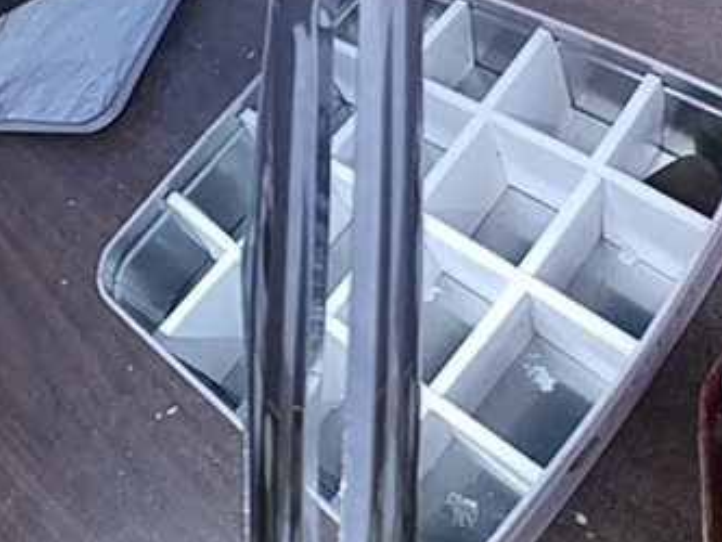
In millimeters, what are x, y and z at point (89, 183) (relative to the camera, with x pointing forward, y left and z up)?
(377, 146, 46)

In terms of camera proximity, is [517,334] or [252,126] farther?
[252,126]

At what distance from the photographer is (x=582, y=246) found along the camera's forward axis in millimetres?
248

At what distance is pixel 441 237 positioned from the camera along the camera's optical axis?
238 mm

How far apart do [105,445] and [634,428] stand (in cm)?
21.5

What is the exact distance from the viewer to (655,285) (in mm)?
252

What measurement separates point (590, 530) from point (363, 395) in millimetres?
181

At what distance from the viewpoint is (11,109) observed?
0.427m

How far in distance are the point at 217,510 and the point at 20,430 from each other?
118 millimetres

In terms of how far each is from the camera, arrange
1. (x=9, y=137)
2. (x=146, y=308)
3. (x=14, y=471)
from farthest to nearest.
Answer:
(x=9, y=137), (x=14, y=471), (x=146, y=308)

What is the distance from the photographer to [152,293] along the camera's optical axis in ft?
0.934

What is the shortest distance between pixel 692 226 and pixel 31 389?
29.5cm

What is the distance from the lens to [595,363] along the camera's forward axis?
0.235 m

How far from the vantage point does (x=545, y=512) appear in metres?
0.214

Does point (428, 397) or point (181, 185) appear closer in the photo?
point (428, 397)

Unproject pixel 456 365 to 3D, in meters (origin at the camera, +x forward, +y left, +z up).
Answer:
(0.217, -0.028, -0.028)

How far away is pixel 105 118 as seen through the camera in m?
0.381

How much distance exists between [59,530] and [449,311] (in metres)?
0.192

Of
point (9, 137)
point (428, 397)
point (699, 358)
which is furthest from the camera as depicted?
point (9, 137)

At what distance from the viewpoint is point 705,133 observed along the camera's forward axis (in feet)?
0.784

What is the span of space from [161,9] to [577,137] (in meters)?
0.270

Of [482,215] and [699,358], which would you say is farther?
[482,215]

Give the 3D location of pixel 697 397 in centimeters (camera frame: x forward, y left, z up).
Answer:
(23.6, -11.7, -4.5)
